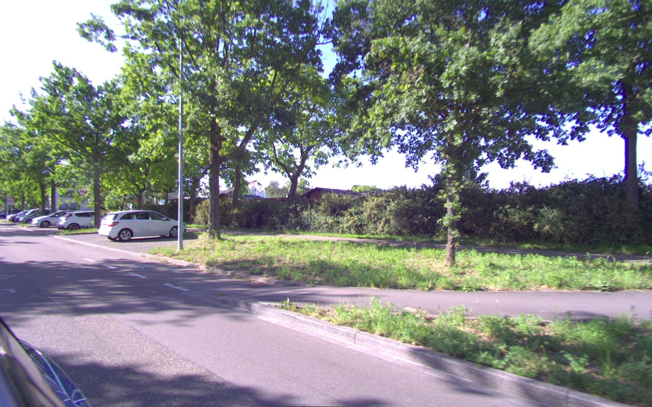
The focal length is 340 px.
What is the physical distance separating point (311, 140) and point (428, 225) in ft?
24.2

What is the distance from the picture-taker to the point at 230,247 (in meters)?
11.9

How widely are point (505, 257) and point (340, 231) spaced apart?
1019 centimetres

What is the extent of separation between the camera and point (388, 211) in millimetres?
17186

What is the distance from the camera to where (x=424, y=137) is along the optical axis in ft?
59.2

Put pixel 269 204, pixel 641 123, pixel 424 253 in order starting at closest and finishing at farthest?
pixel 424 253 → pixel 641 123 → pixel 269 204

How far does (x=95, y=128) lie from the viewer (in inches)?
936

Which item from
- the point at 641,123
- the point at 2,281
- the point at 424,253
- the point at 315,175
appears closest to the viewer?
the point at 2,281

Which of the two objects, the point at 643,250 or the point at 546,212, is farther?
the point at 546,212

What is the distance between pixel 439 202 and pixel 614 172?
6516 millimetres

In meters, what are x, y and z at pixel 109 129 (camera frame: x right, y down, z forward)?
(-14.54, -4.92, 23.34)

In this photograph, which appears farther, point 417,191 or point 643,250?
point 417,191

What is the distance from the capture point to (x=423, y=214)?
51.9 feet

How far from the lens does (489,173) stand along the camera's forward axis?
23.1 m

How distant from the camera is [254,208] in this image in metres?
23.6

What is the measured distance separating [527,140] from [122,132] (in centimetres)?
2777

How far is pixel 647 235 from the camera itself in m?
11.0

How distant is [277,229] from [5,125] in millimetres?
30013

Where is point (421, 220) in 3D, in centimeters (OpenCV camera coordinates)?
(465, 83, 1572)

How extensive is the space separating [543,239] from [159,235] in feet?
60.1

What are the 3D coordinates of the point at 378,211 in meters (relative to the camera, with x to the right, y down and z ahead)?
(3.02, 0.45, 17.77)

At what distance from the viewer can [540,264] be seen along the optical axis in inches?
308
